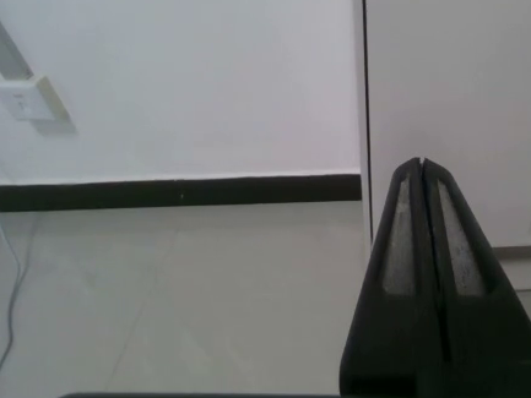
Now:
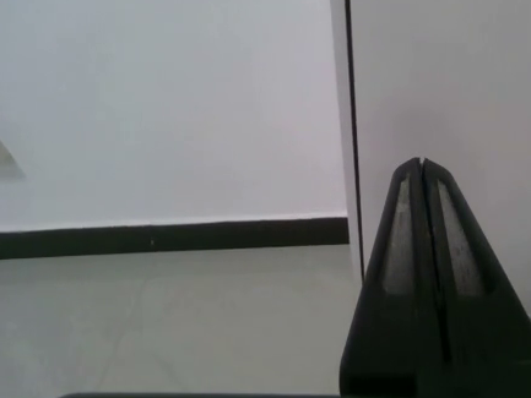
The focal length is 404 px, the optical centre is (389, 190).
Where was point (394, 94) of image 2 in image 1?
[401, 29]
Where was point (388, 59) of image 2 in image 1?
[397, 1]
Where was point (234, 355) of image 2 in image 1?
[259, 286]
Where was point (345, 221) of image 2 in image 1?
[358, 178]
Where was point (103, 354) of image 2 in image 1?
[145, 286]
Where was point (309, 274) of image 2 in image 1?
[322, 223]
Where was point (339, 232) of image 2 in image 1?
[353, 188]
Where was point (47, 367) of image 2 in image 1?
[98, 296]
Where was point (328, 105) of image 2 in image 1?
[340, 68]
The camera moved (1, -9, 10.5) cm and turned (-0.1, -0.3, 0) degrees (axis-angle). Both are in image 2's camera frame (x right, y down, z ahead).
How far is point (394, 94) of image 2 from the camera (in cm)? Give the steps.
Same point in image 1: (401, 29)
Lens distortion: small
Without the rotation = (401, 29) rotated by (0.1, 0.3, 0) degrees = (403, 28)
Parallax in y = 28 - 94 = -66 px
Pixels from centre = 28 - 190 = -162 px
Depth = (focal length × move down - pixels from centre × move ahead) / parallax = (404 × (-9) - (-162) × 10.5) / (-66) = (-3636 - (-1701)) / (-66) = -1935 / (-66) = 29.3 cm
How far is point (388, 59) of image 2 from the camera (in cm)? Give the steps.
Same point in image 1: (397, 1)
Lens distortion: small
Without the rotation = (397, 1) rotated by (0.1, 0.3, 0) degrees = (399, 0)
Parallax in y = 0 - 59 = -59 px
Pixels from centre = 0 - 190 = -190 px
Depth = (focal length × move down - pixels from centre × move ahead) / parallax = (404 × (-9) - (-190) × 10.5) / (-59) = (-3636 - (-1995)) / (-59) = -1641 / (-59) = 27.8 cm
